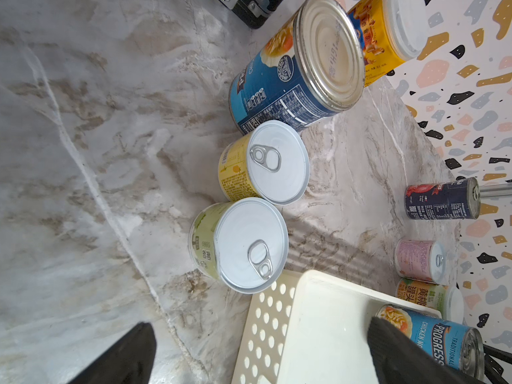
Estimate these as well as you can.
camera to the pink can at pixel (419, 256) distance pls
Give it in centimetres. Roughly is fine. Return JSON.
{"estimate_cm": 41}
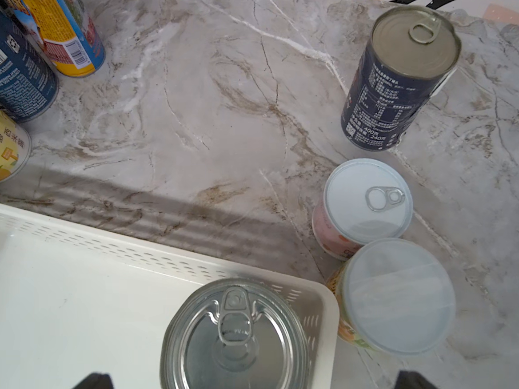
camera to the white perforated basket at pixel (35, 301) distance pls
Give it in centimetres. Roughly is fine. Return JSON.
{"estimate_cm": 29}
